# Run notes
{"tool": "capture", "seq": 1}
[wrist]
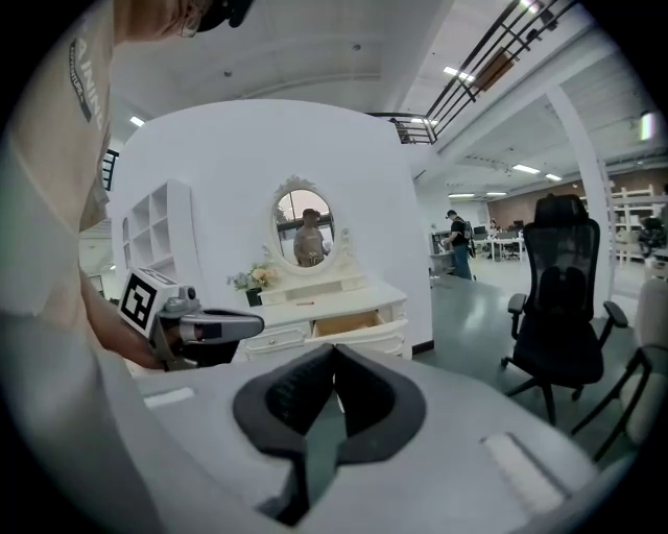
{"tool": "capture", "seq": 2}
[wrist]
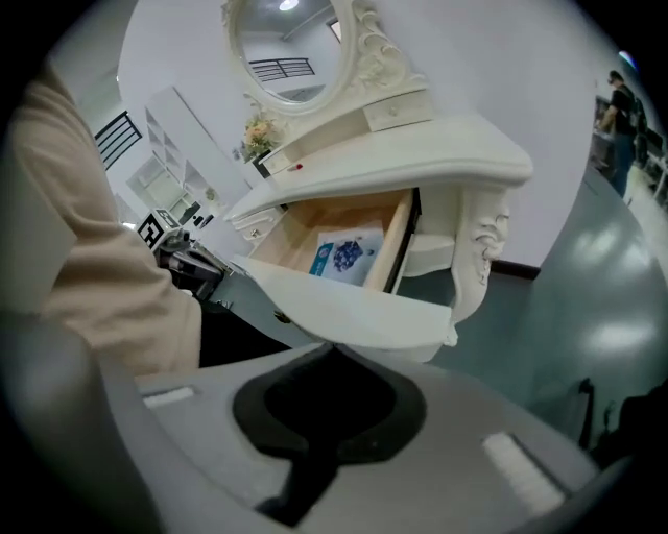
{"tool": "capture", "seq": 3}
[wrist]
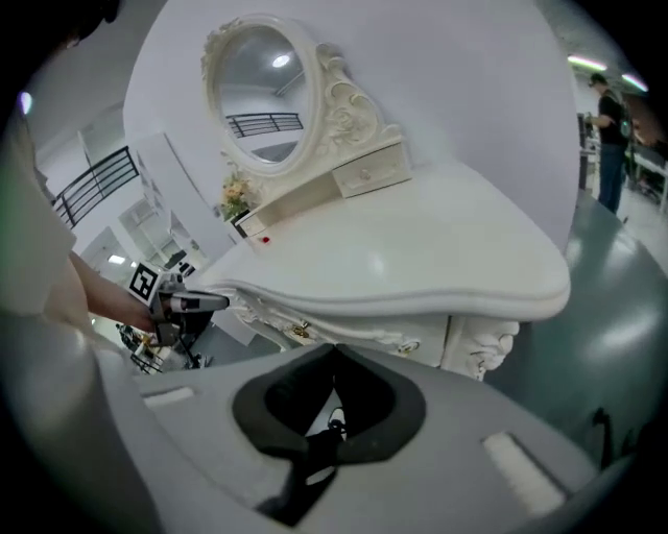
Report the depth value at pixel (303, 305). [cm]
14.6
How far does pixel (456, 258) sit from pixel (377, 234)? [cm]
9.4
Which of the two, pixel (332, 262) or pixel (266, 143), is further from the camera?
pixel (266, 143)
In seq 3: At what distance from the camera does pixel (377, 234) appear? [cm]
18.1
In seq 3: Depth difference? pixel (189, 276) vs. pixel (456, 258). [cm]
98.3
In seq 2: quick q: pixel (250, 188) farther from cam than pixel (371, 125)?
yes
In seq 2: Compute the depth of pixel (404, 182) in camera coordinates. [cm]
16.5
